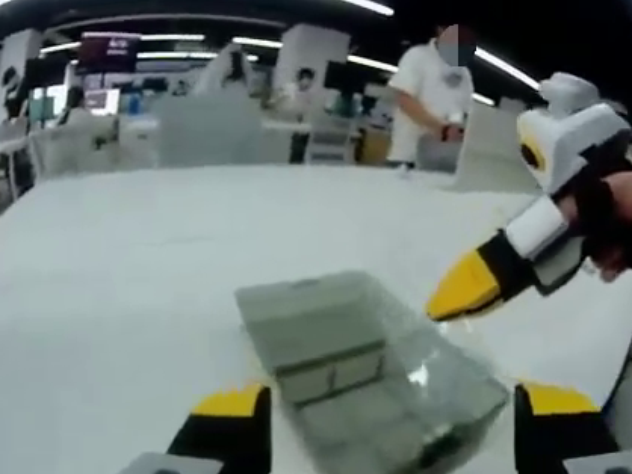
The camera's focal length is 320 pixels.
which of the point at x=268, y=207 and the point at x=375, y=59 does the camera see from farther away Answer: the point at x=375, y=59
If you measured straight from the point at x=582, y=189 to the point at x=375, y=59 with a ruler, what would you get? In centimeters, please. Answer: 533.4 cm
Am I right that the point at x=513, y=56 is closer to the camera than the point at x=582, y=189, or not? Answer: no
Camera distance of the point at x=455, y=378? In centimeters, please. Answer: 26.1 cm
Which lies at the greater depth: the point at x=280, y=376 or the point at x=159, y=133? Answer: the point at x=159, y=133
